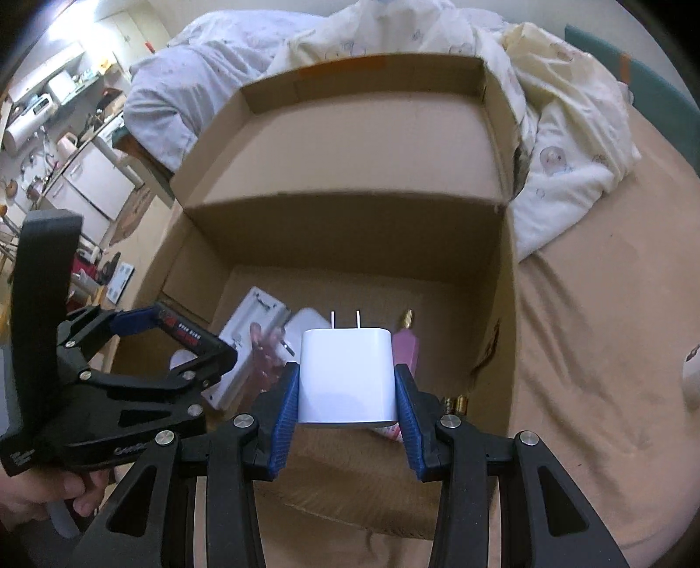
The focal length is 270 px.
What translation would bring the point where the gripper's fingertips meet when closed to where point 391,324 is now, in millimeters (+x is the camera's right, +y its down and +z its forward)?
(35, -19, 98)

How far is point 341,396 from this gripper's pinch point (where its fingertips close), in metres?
0.030

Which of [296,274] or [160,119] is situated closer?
[296,274]

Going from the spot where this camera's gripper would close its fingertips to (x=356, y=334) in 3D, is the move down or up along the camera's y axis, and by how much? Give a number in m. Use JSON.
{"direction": "up", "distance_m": 0.024}

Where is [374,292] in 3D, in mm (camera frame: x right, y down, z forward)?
(24, -9, 242)

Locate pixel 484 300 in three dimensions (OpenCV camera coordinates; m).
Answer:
(0.104, -0.002, 0.186)

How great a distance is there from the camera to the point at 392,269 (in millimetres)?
232

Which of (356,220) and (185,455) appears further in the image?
(356,220)

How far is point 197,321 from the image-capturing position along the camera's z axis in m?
0.259

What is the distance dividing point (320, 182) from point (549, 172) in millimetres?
250

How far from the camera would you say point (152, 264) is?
19.4cm

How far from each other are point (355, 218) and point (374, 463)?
0.606 feet

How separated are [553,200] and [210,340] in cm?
32.7

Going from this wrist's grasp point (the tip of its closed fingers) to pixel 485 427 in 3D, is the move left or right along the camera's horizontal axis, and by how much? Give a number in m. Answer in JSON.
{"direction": "right", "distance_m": 0.074}

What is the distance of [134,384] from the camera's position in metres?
0.099

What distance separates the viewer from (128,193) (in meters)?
1.842

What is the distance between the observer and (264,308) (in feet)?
0.799

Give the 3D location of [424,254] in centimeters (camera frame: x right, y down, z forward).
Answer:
(5.9, -3.8, 20.1)

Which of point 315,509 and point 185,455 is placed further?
point 315,509

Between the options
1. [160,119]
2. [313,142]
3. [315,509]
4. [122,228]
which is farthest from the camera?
[122,228]

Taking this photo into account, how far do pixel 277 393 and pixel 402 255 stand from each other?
0.508 feet

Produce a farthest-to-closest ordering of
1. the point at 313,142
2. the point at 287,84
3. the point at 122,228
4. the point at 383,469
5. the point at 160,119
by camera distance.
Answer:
1. the point at 122,228
2. the point at 160,119
3. the point at 287,84
4. the point at 313,142
5. the point at 383,469

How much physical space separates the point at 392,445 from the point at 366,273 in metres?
0.153

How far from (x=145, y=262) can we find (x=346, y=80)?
154.2cm

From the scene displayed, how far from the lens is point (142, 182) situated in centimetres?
190.6

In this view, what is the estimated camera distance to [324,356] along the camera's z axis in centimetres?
10.5

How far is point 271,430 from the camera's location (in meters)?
0.072
